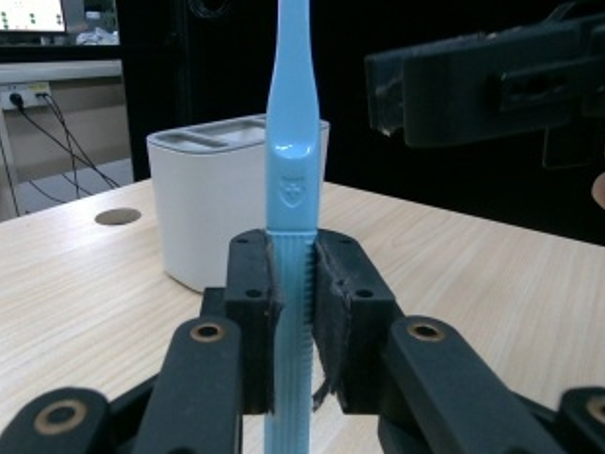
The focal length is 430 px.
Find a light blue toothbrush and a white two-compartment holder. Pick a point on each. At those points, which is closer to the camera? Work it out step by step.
Light blue toothbrush: at (292, 126), depth ≈ 8.5 cm
White two-compartment holder: at (206, 155), depth ≈ 27.2 cm
Comparison: 8.5 < 27.2
Closer: light blue toothbrush
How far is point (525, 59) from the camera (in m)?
0.10
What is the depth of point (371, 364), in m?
0.07
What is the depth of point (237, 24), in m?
1.17
